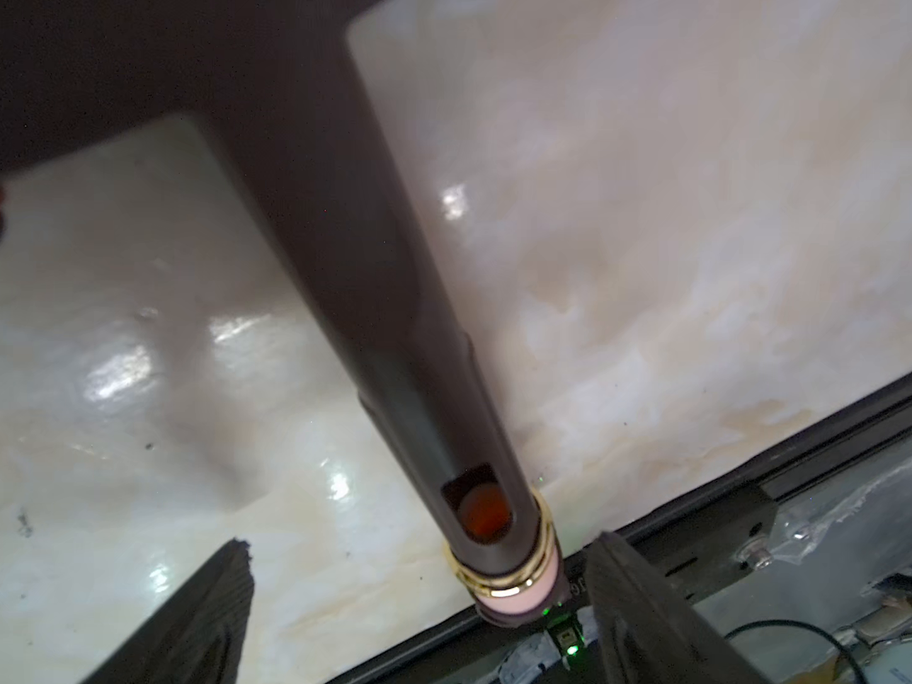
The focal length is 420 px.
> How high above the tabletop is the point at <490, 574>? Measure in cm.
2.6
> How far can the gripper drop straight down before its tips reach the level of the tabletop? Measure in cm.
2.3
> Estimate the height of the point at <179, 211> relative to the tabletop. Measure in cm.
0.0
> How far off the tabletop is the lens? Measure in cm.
7.2
